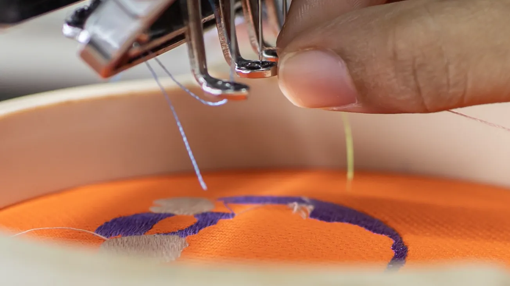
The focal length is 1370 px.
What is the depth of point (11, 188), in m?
0.308
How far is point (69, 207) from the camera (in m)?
0.310
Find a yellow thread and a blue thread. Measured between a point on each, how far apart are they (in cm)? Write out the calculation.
Yellow thread: pixel (349, 152), depth ≈ 33.6 cm
Blue thread: pixel (180, 129), depth ≈ 32.7 cm
Offset in the image plane ≈ 4.0 cm
Depth offset = 33.6 − 32.7 = 0.9 cm
Total distance = √(offset in the image plane² + depth offset²) = √(4.0² + 0.9²) = 4.1 cm
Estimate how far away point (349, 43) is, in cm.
27.8
